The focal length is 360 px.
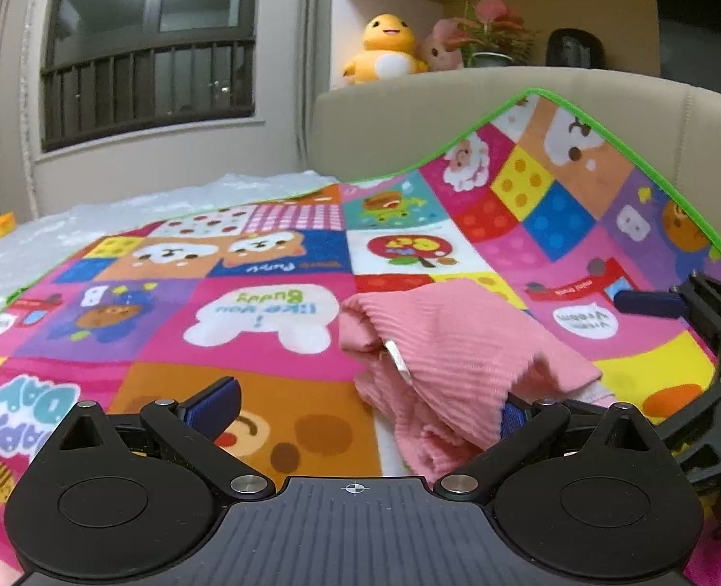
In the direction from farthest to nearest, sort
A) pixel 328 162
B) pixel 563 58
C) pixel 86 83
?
1. pixel 86 83
2. pixel 328 162
3. pixel 563 58

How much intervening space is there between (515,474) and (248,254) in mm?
510

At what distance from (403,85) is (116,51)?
1892 millimetres

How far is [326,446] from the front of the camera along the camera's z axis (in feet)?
0.68

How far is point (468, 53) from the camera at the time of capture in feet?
2.40

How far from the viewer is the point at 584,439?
0.250ft

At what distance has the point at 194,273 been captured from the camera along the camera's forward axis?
442 millimetres

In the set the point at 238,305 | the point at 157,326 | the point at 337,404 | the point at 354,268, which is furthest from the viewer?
the point at 354,268

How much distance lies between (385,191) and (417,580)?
78.5 cm

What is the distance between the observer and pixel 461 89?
0.62 m

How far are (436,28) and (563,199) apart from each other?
41.94 inches

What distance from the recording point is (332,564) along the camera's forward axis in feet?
0.13

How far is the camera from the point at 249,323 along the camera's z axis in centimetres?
32.4

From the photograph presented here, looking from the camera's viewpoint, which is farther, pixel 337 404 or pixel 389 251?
pixel 389 251

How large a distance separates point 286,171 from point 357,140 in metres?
1.18

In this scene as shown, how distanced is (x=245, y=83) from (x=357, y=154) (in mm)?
1390

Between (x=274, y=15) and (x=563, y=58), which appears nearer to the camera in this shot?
(x=563, y=58)

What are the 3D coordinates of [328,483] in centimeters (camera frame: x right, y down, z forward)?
(-0.6, 3.5, 6.0)

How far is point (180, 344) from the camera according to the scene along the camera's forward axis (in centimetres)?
28.0

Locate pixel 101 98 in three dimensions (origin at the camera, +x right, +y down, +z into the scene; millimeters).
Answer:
(-1545, -1174, 1477)

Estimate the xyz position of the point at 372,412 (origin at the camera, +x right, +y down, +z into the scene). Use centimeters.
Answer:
(0.9, 8.3, 24.0)

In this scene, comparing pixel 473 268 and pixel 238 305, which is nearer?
pixel 238 305

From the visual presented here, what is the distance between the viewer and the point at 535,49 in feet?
2.79
